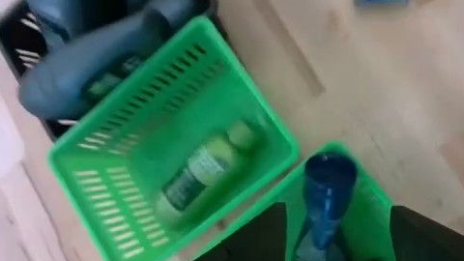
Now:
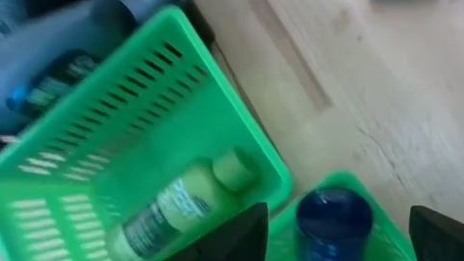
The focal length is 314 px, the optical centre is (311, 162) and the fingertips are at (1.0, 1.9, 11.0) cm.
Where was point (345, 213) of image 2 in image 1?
[338, 167]
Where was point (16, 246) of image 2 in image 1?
[84, 204]
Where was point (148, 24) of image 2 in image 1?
[182, 30]
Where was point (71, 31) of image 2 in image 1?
[126, 39]
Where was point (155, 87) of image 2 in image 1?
[183, 78]
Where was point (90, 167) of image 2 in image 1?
[127, 144]
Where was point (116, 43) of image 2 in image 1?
[157, 45]
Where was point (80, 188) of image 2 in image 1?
[119, 161]
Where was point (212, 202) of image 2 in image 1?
[230, 161]
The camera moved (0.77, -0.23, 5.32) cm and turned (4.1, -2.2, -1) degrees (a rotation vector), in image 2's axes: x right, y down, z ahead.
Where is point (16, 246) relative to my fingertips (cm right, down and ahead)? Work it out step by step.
Same point in image 1: (84, 204)
Lens distortion: small
Without the rotation = (84, 204) rotated by (-4.1, 2.2, 1) degrees = (99, 222)
Disparity in x = 99 - 16 = 83 px
Pixels from centre = 99 - 311 = -212 px
Depth = (focal length · move right - pixels from centre · move ahead) / disparity = (314 · 0.77 - (-212) · 5.32) / 83 = (241.78 - (-1127.84)) / 83 = 1369.62 / 83 = 16.5 cm
Right of the camera ≈ -15.7 cm
Down from the camera ≈ 4.5 cm
From the fingertips = (right, down, depth) - fingertips = (-15.7, 4.5, 16.5) - (1.0, 1.9, 11.0) = (-16.7, 2.6, 5.5) cm
Would the fingertips close on that exact spot? no
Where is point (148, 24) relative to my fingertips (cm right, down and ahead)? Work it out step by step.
Same point in image 1: (182, 30)
Lens distortion: small
Without the rotation = (182, 30) rotated by (-4.1, 2.2, 1) degrees = (201, 55)
Disparity in x = 201 - 148 = 53 px
Pixels from centre = 201 - 311 = -110 px
Depth = (focal length · move right - pixels from centre · move ahead) / disparity = (314 · 0.77 - (-110) · 5.32) / 53 = (241.78 - (-585.2)) / 53 = 826.98 / 53 = 15.6 cm
Right of the camera = (x - centre x) · depth / focal length = (148 - 311) · 15.6 / 314 = -8.1 cm
Down from the camera = (y - centre y) · depth / focal length = (24 - 162) · 15.6 / 314 = -6.9 cm
From the fingertips = (right, down, depth) - fingertips = (-8.1, -6.9, 15.6) - (1.0, 1.9, 11.0) = (-9.1, -8.8, 4.6) cm
Would the fingertips close on that exact spot? no
